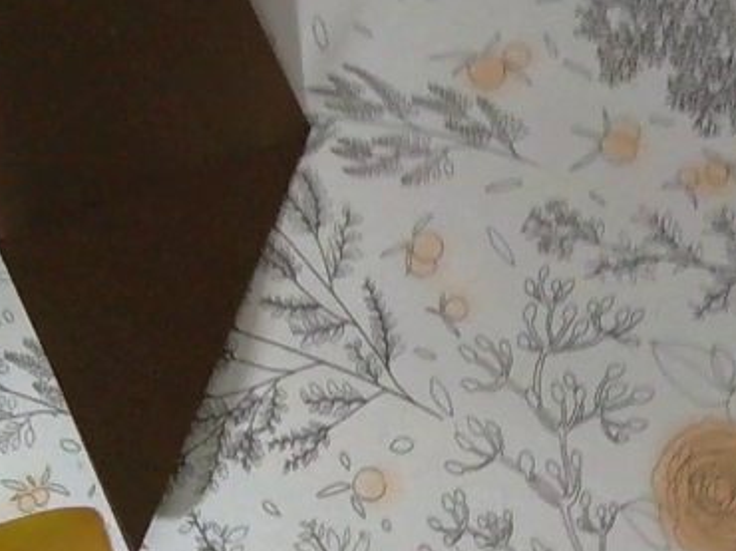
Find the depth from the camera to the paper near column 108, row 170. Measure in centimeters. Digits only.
23.9
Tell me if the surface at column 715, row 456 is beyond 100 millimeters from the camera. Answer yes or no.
Yes.
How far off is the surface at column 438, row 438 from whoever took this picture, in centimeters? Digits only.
21.8
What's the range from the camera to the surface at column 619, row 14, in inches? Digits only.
9.5
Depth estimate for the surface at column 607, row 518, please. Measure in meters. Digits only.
0.207
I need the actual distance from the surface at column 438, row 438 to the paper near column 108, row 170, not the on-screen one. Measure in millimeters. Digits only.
125
